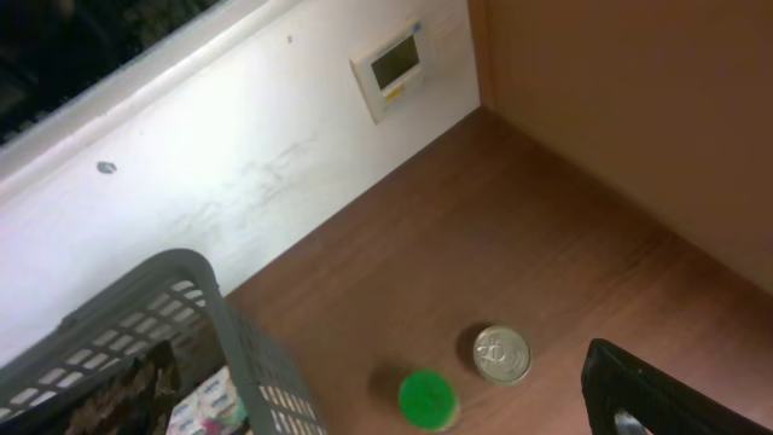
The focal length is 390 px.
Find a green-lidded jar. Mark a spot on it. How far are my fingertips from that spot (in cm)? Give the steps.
Where the fingertips would meet: at (382, 360), depth ≈ 9.5 cm
Green-lidded jar: at (428, 396), depth ≈ 47.3 cm
Ahead = object depth - fingertip depth = 47.3 - 9.5 = 37.8 cm
Right of the fingertips ≈ 5.5 cm
Down from the fingertips ≈ 18.4 cm
Straight-line distance = √(ahead² + right² + down²) = √(37.8² + 5.5² + 18.4²) = 42.4 cm
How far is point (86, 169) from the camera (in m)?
0.46
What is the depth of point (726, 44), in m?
0.37
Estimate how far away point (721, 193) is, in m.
0.47
